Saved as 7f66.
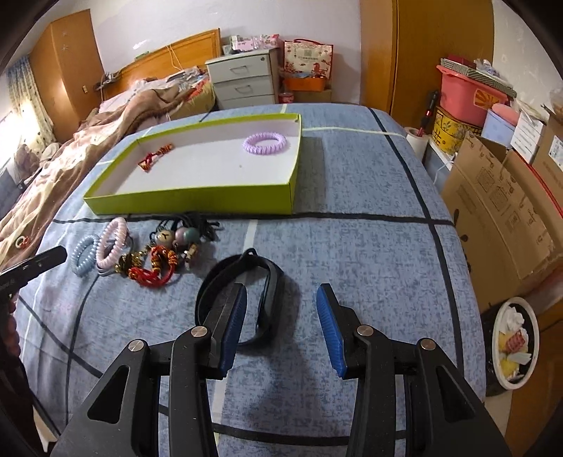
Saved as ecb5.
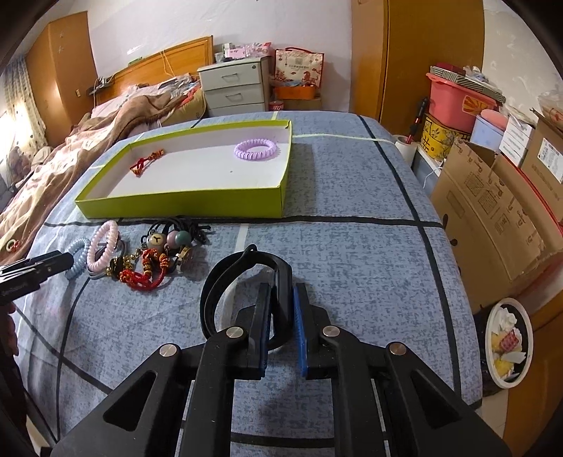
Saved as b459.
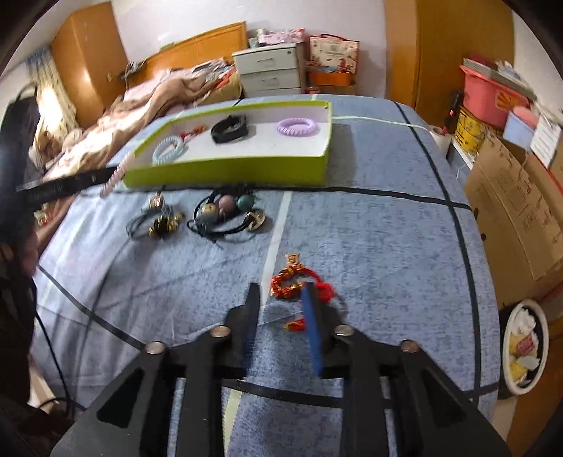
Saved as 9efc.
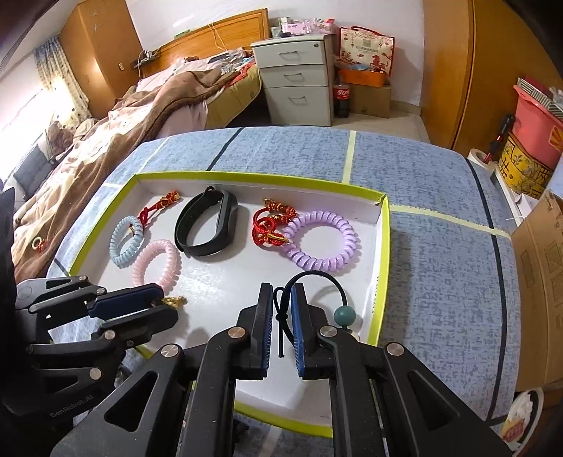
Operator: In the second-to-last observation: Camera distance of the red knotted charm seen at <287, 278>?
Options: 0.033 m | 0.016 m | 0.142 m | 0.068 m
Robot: 0.142 m
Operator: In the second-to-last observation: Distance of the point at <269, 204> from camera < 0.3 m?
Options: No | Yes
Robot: Yes
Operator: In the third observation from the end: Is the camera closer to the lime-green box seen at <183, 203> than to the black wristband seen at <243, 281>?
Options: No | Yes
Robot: No
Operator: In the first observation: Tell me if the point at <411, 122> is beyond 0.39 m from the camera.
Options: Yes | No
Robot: Yes
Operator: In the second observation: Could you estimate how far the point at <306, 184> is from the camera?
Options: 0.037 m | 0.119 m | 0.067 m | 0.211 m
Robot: 0.211 m
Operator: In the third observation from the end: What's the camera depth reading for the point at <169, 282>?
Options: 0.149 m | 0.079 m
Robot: 0.149 m
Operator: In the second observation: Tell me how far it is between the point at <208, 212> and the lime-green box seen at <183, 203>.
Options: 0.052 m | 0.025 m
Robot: 0.025 m
